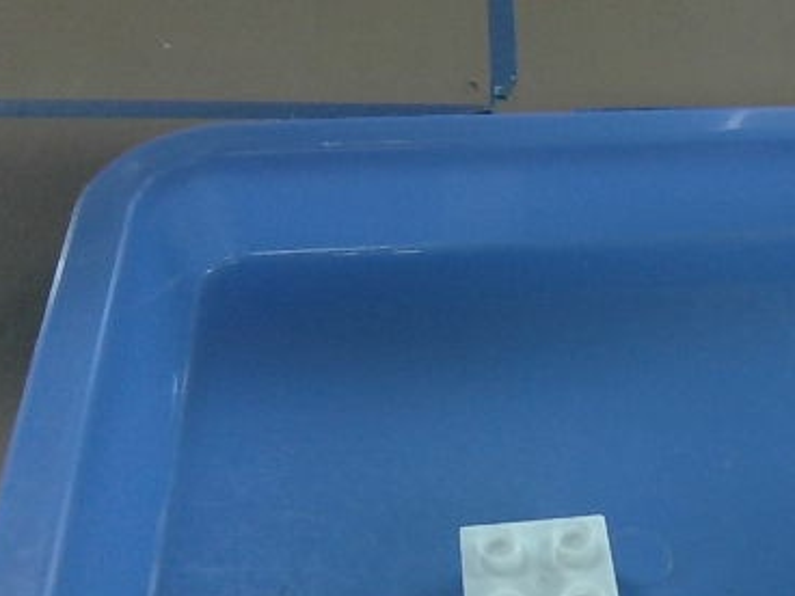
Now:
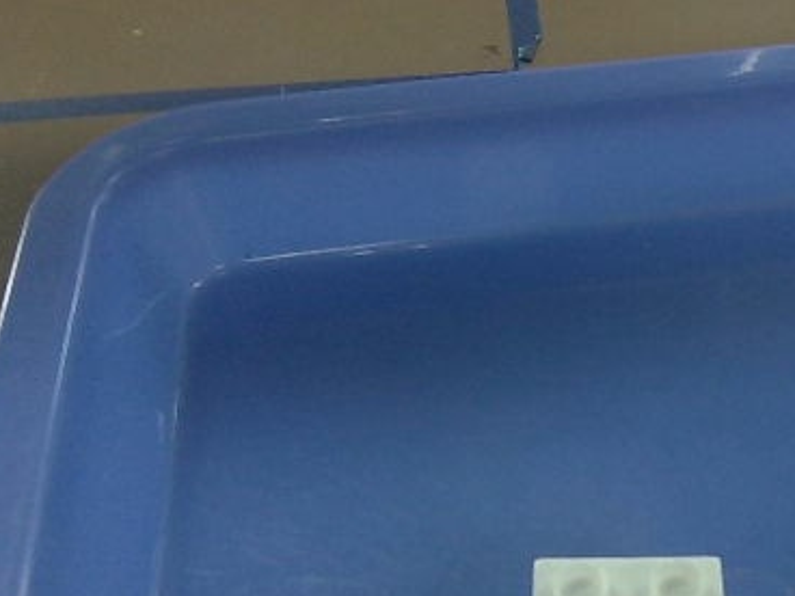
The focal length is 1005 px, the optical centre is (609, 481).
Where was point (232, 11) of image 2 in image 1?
[250, 34]
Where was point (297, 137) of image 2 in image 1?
[301, 156]
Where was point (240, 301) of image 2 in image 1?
[245, 287]
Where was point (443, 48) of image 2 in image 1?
[432, 82]
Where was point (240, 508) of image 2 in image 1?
[236, 455]
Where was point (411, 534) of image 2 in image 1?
[372, 485]
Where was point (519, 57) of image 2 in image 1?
[496, 94]
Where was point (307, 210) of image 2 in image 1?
[306, 216]
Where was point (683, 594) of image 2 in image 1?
[578, 544]
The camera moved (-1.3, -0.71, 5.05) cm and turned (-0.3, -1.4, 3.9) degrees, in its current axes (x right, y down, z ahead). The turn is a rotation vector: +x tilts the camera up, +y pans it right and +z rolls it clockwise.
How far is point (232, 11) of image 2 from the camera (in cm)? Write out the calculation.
Same point in image 1: (250, 34)
Lens distortion: small
With the camera's turn undone = (250, 34) rotated by (0.3, 1.4, -3.9) degrees = (247, 56)
Shift in y = 56 - 11 = 45 px
Pixels from centre = 56 - 481 = -425 px
Depth = (focal length · move down - pixels from centre · move ahead) / shift = (1005 · (-0.71) - (-425) · 5.05) / 45 = (-713.55 - (-2146.25)) / 45 = 1432.7 / 45 = 31.8 cm
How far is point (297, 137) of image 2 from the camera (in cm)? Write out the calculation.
Same point in image 1: (301, 156)
Lens distortion: small
With the camera's turn undone = (301, 156) rotated by (0.3, 1.4, -3.9) degrees = (306, 173)
Shift in y = 173 - 137 = 36 px
Pixels from centre = 173 - 481 = -308 px
Depth = (focal length · move down - pixels from centre · move ahead) / shift = (1005 · (-0.71) - (-308) · 5.05) / 36 = (-713.55 - (-1555.4)) / 36 = 841.85 / 36 = 23.4 cm
